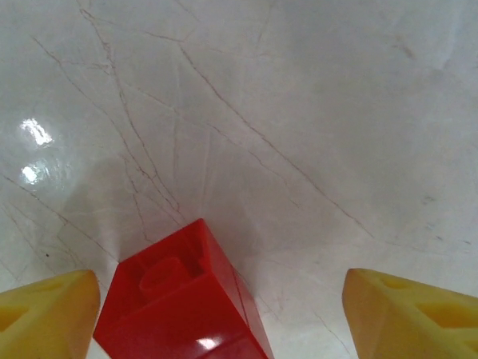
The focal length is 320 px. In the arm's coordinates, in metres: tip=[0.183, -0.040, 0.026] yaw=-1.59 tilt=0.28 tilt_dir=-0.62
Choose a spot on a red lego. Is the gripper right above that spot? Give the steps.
Red lego: pixel (178, 303)
Where the gripper would land: (220, 286)
Offset right in the picture ≈ -0.012 m
Offset up in the picture ≈ 0.009 m (measured parallel to the ground, though from here the point appears below the landing spot)
Picture right, in the arm's axes = (cos(yaw), sin(yaw)) = (cos(-1.59), sin(-1.59)) = (-0.019, -1.000)
Picture up, in the arm's axes = (-sin(yaw), cos(yaw)) = (1.000, -0.019)
Move = offset right × picture right + offset up × picture up = -0.012 × (-0.019, -1.000) + 0.009 × (1.000, -0.019) = (0.009, 0.012) m
New position = tip + move = (0.183, -0.040) + (0.009, 0.012) = (0.192, -0.028) m
Distance to move = √(0.009² + 0.012²) = 0.015 m
Lined up (within 0.02 m)? 0.015 < 0.02, so yes
